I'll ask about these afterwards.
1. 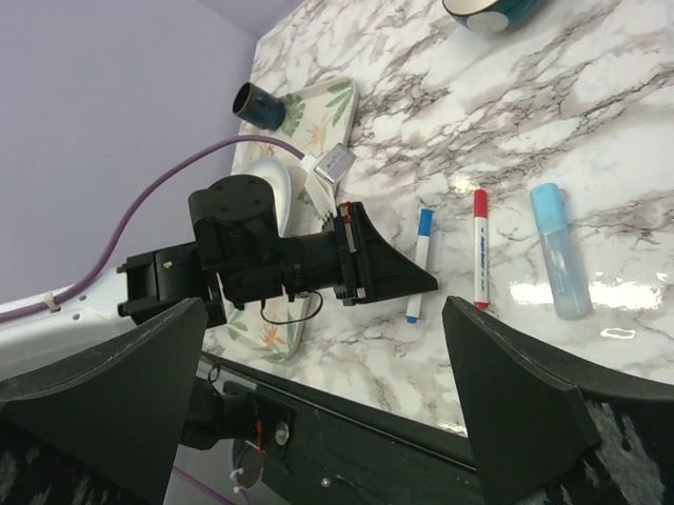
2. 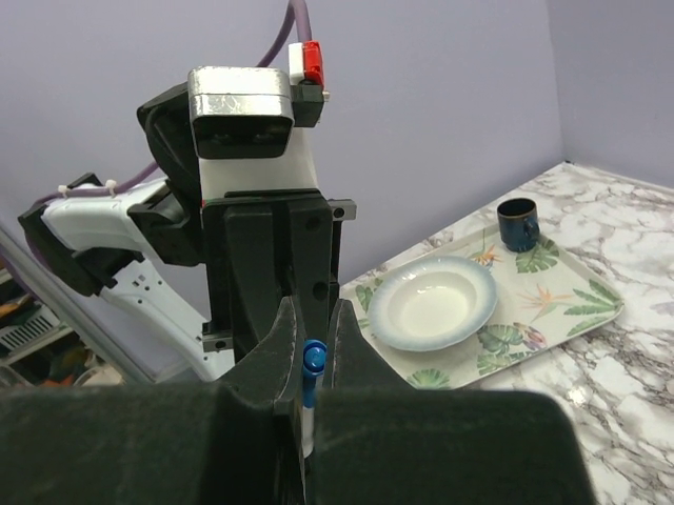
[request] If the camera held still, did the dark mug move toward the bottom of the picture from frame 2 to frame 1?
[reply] No
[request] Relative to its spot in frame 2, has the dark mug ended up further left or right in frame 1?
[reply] Left
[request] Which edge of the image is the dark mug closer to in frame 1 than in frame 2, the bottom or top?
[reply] Top
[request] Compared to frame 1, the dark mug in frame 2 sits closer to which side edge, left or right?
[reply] Right
